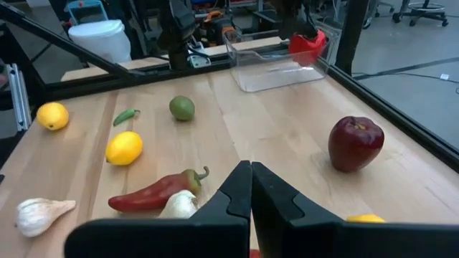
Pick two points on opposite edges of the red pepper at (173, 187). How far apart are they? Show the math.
Actual span ≈ 13.1 cm
Edges: (117, 210), (208, 174)
Span in pixels = √((208 - 117)² + (210 - 174)²) = 98 px
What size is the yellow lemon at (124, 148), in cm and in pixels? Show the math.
Actual span ≈ 5.6 cm
Edges: (124, 132), (124, 165)
Span in pixels = 165 - 132 = 33 px
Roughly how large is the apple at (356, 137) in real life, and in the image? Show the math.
Actual span ≈ 8.0 cm
Edges: (356, 117), (356, 170)
Span in pixels = 170 - 117 = 53 px
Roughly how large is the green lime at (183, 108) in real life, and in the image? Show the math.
Actual span ≈ 5.1 cm
Edges: (169, 108), (194, 108)
Span in pixels = 194 - 169 = 25 px
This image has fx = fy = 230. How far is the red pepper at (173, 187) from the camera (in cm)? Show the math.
Depth = focal length · actual span / span in pixels = 230 · 13.1 / 98 = 30.7 cm
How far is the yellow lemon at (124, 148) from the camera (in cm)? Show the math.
Depth = focal length · actual span / span in pixels = 230 · 5.6 / 33 = 39.0 cm
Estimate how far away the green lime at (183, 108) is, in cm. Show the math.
Depth = focal length · actual span / span in pixels = 230 · 5.1 / 25 = 46.9 cm
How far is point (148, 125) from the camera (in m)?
0.488
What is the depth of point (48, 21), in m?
3.830
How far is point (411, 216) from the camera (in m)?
0.301
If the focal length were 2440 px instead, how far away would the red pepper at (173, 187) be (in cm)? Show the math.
Depth = focal length · actual span / span in pixels = 2440 · 13.1 / 98 = 326.2 cm
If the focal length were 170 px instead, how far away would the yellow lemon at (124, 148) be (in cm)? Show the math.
Depth = focal length · actual span / span in pixels = 170 · 5.6 / 33 = 28.8 cm
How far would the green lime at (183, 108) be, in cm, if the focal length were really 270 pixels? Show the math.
Depth = focal length · actual span / span in pixels = 270 · 5.1 / 25 = 55.1 cm
